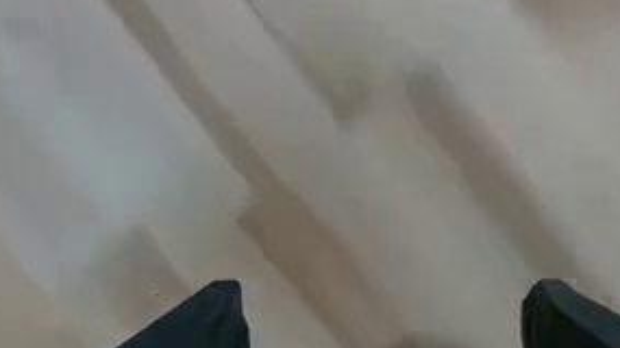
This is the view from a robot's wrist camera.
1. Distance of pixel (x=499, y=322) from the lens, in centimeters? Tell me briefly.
28.7 cm or so.
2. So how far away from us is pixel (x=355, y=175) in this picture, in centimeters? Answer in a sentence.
Pixel (x=355, y=175) sits about 28.3 cm away.
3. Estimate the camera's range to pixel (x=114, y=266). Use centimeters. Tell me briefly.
Around 27.4 cm.
